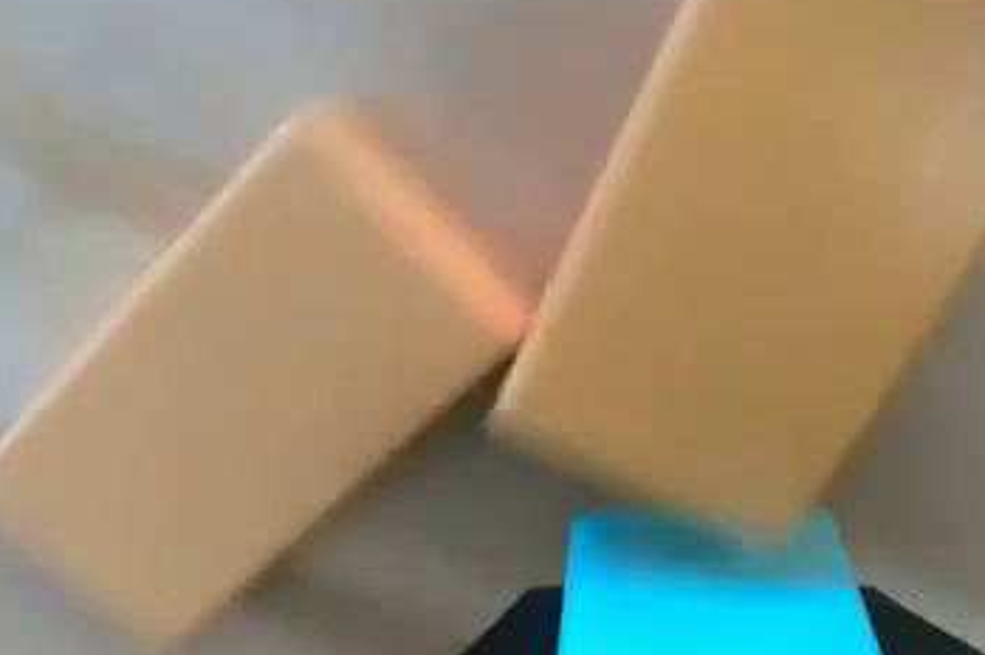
The camera is separated from the orange block near x=320, y=314 by 4 inches.
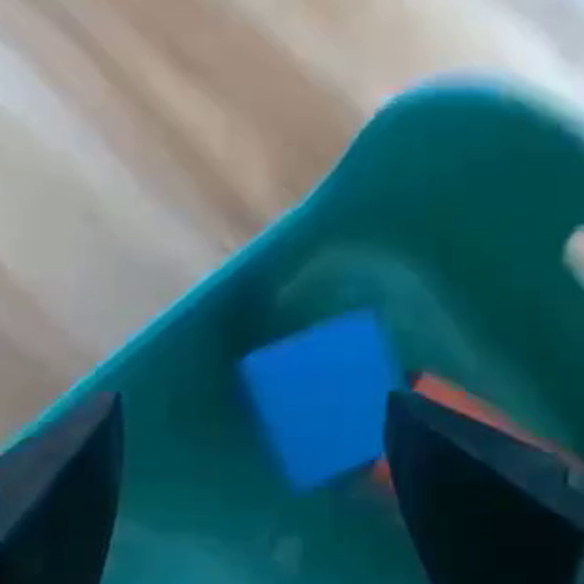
The camera is separated from the blue block by 6 inches.
